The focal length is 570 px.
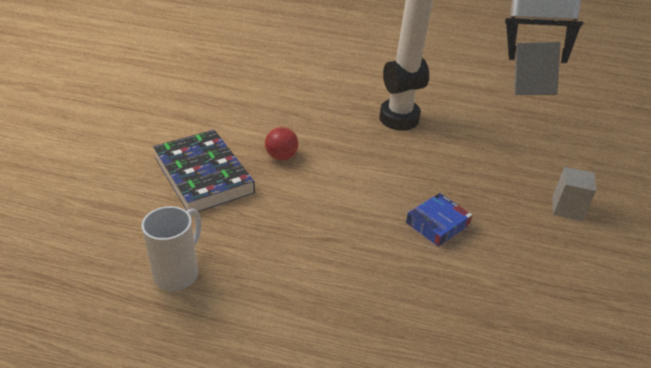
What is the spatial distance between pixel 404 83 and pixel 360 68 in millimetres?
313

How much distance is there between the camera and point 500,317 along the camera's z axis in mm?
892

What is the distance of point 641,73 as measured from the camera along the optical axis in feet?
5.080

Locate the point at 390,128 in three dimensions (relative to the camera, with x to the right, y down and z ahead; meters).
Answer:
(0.145, -0.125, 1.281)

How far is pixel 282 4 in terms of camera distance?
1.793 m

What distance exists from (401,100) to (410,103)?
0.072ft

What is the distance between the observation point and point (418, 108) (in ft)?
4.233

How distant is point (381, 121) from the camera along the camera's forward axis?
1.291 m

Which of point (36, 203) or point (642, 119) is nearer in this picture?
point (36, 203)

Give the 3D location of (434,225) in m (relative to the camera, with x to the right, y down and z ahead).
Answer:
(0.191, 0.072, 1.008)

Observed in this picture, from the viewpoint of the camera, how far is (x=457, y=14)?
1.796m

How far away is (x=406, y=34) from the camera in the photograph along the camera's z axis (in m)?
1.152

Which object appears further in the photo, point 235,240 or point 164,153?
point 164,153

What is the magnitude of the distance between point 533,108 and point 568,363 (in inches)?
28.42

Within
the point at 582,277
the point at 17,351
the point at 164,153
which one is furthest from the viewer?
the point at 164,153

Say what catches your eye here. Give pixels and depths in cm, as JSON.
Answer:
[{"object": "box", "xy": [438, 219], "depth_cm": 101.9}, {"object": "mug", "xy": [173, 251], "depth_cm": 84.8}, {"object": "book", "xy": [203, 171], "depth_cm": 108.8}, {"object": "block", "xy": [536, 68], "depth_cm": 85.2}]

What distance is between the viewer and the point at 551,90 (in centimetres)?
85.2

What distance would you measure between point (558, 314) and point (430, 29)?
41.05 inches
